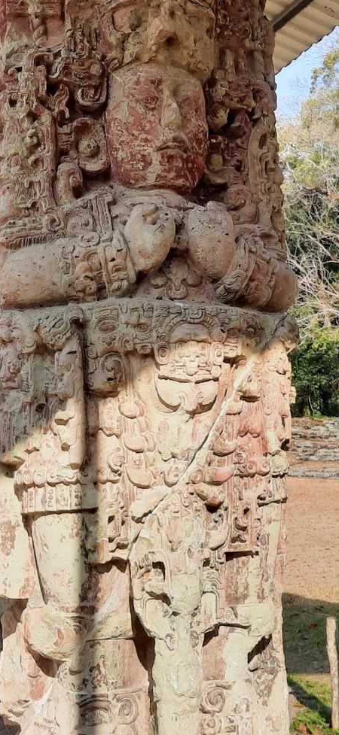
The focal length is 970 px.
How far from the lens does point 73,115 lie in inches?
180

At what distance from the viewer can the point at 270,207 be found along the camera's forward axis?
15.9 ft

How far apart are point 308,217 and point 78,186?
20.9 meters

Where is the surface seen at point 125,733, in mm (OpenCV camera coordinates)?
(-187, 1531, 4142)

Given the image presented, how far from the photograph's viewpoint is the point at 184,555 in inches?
163

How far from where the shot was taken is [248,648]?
437cm

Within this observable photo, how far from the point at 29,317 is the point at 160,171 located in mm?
920

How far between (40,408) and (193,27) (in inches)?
76.9

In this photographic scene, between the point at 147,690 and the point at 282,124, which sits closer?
the point at 147,690

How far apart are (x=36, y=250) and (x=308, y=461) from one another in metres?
19.7

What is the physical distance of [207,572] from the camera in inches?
169

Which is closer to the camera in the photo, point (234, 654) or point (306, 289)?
point (234, 654)

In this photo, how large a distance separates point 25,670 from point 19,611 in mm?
318

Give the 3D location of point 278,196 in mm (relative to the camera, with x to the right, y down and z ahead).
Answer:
(555, -873, 4913)

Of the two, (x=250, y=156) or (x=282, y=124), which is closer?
(x=250, y=156)

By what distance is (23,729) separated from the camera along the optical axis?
4.25 metres

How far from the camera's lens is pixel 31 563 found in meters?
4.35

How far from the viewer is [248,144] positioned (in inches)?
192

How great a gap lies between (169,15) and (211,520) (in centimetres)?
232

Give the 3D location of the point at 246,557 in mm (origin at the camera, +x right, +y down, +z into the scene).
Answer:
(344, 850, 4413)

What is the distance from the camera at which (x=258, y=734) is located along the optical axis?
4.38 meters
